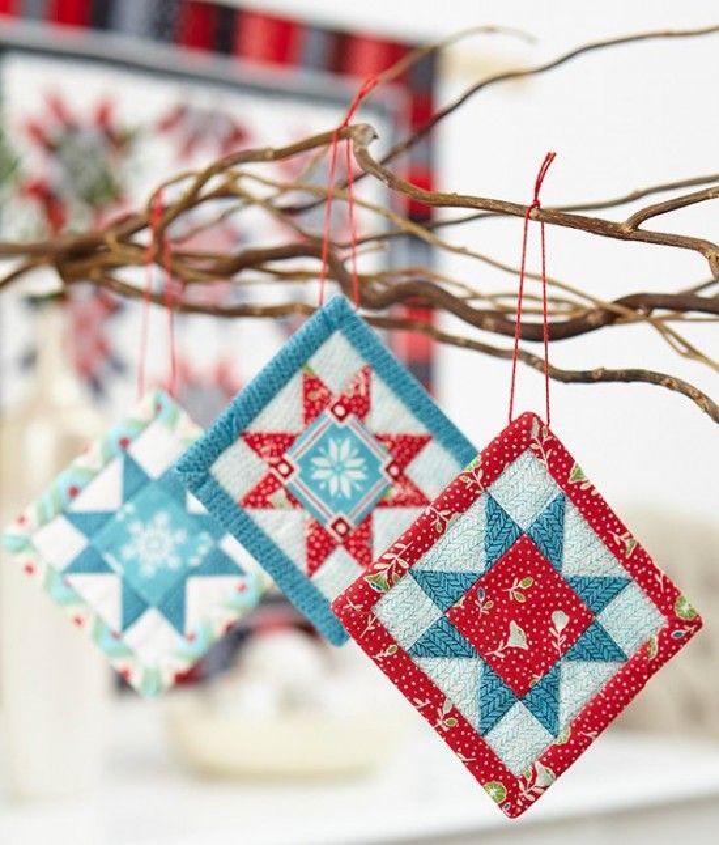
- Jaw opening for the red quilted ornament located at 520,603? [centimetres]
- About 11.6 centimetres
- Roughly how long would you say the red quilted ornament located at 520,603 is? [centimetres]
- About 21.2 centimetres
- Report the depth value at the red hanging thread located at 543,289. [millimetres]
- About 662 millimetres
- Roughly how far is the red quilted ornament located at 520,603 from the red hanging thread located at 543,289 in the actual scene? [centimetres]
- About 10.1 centimetres
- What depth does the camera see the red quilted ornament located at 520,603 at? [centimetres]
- About 65.6 centimetres
